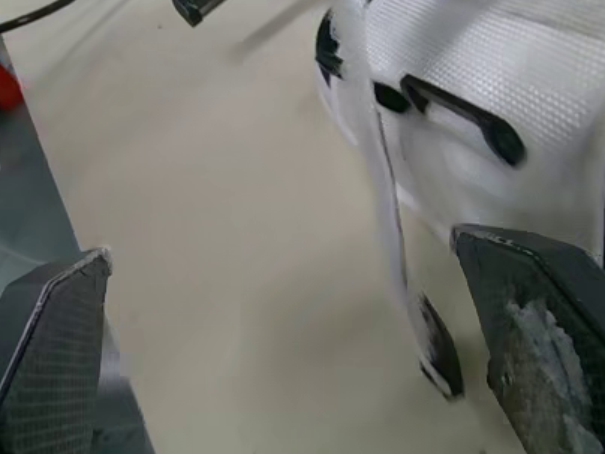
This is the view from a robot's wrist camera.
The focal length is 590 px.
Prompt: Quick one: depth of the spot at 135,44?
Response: 291 mm

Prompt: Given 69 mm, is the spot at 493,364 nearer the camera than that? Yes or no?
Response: no

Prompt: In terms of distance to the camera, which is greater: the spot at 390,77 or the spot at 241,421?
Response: the spot at 241,421

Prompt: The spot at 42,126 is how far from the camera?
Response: 280 mm

